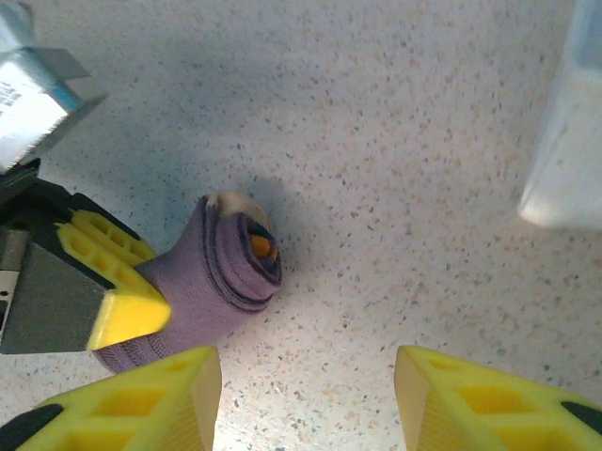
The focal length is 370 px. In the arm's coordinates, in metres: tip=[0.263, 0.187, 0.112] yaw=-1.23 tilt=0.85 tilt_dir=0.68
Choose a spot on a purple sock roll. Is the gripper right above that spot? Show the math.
Purple sock roll: at (213, 284)
Going straight down, the gripper lands at: (379, 359)
Gap right in the picture ≈ -0.063 m
Gap up in the picture ≈ 0.033 m
Picture right, in the arm's axes = (cos(yaw), sin(yaw)) = (cos(-1.23), sin(-1.23)) = (0.334, -0.942)
Picture up, in the arm's axes = (-sin(yaw), cos(yaw)) = (0.942, 0.334)
Move = gap right · picture right + gap up · picture up = -0.063 · (0.334, -0.942) + 0.033 · (0.942, 0.334) = (0.010, 0.070) m
New position = tip + move = (0.263, 0.187) + (0.010, 0.070) = (0.273, 0.257) m
Distance to move = √(0.010² + 0.070²) = 0.071 m
Lined up (within 0.02 m)? 0.071 ≥ 0.02, so no
